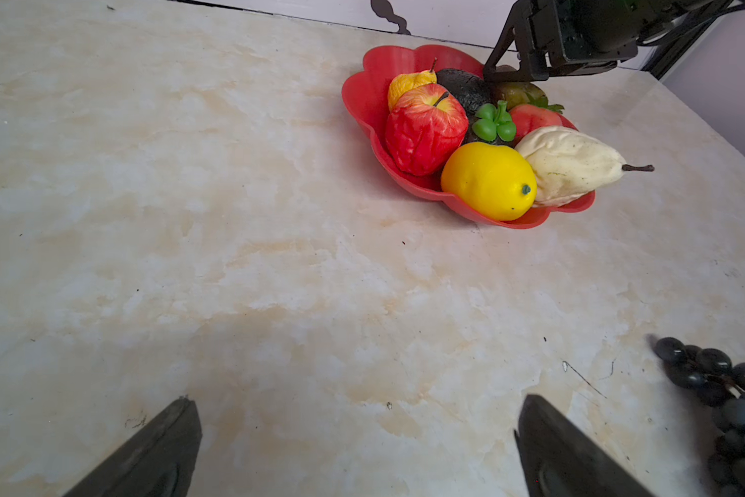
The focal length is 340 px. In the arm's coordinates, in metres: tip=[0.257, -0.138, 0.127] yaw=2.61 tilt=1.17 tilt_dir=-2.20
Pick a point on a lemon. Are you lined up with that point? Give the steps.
Lemon: pixel (488, 175)
Going straight down, the gripper lands at: (309, 471)
Gap right in the picture ~ 0.117 m
Gap up in the picture ~ 0.172 m
Picture right, in the arm's axes = (cos(yaw), sin(yaw)) = (cos(2.61), sin(2.61)) = (-0.862, 0.507)
Picture up, in the arm's axes = (-sin(yaw), cos(yaw)) = (-0.507, -0.862)
Move = gap right * picture right + gap up * picture up = 0.117 * (-0.862, 0.507) + 0.172 * (-0.507, -0.862) = (-0.188, -0.089) m
New position = tip + move = (0.257, -0.138) + (-0.188, -0.089) = (0.069, -0.227) m
Length of the move = sqrt((-0.188)**2 + (-0.089)**2) = 0.208 m
Lined up (within 0.02 m)? 0.208 >= 0.02, so no
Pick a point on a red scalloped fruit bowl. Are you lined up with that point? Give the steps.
Red scalloped fruit bowl: pixel (387, 61)
Going straight down, the gripper lands at: (309, 471)
Gap right in the picture ~ 0.054 m
Gap up in the picture ~ 0.348 m
Picture right, in the arm's axes = (cos(yaw), sin(yaw)) = (cos(2.61), sin(2.61)) = (-0.862, 0.507)
Picture up, in the arm's axes = (-sin(yaw), cos(yaw)) = (-0.507, -0.862)
Move = gap right * picture right + gap up * picture up = 0.054 * (-0.862, 0.507) + 0.348 * (-0.507, -0.862) = (-0.223, -0.273) m
New position = tip + move = (0.257, -0.138) + (-0.223, -0.273) = (0.034, -0.411) m
Length of the move = sqrt((-0.223)**2 + (-0.273)**2) = 0.353 m
Lined up (within 0.02 m)? 0.353 >= 0.02, so no
